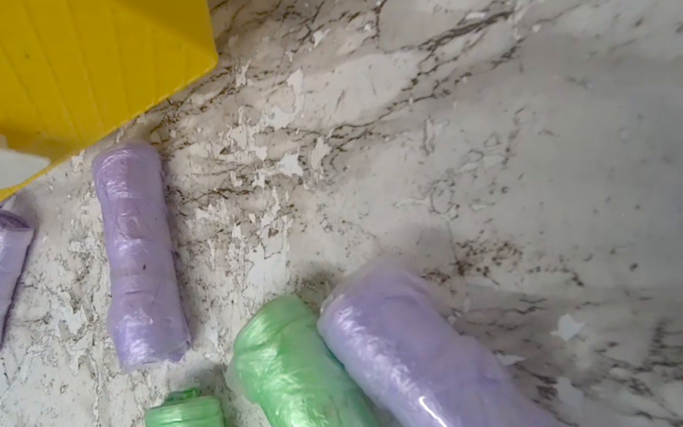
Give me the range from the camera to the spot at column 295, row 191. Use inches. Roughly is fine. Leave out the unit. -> 9
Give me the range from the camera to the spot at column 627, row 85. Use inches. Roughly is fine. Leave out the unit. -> 7
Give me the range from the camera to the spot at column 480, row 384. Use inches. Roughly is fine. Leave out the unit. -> 6
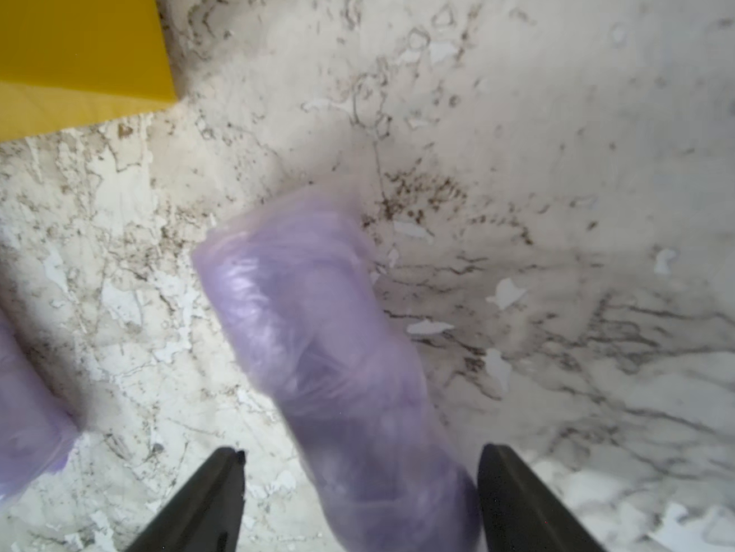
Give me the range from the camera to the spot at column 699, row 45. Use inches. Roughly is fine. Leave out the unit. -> 3
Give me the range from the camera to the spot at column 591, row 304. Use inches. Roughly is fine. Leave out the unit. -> 4
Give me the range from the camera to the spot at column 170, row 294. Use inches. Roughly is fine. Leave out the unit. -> 5
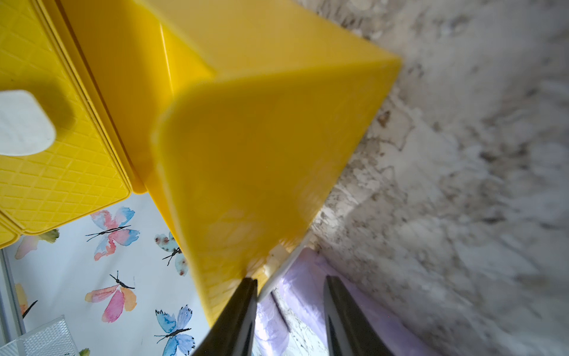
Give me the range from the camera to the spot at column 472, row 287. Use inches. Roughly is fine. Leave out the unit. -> 3
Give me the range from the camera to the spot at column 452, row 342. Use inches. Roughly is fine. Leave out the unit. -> 3
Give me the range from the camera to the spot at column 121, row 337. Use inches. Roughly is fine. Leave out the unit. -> 20
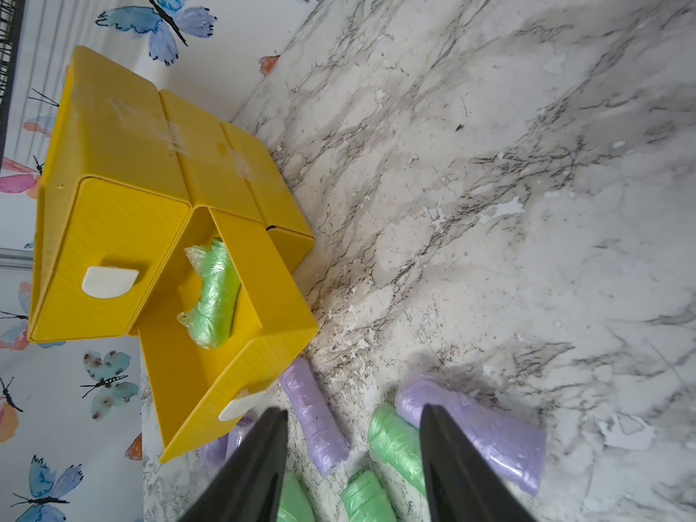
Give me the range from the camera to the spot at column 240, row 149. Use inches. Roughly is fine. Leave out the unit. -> 15
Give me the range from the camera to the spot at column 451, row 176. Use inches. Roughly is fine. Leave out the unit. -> 11
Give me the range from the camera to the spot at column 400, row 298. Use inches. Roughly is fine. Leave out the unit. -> 11
